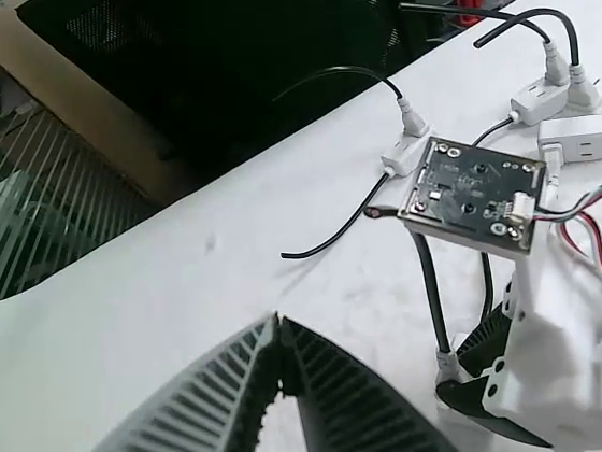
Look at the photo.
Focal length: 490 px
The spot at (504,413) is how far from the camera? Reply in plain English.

The camera depth at the spot at (504,413) is 18.1 centimeters.

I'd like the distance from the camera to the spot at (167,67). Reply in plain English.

Seen from the camera, the spot at (167,67) lies at a depth of 63.1 centimeters.

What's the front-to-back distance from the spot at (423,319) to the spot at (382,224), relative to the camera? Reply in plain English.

The additional distance from the camera to the spot at (382,224), beyond the spot at (423,319), is 6.2 centimeters.

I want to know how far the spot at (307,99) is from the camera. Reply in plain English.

The range from the camera to the spot at (307,99) is 70.3 centimeters.

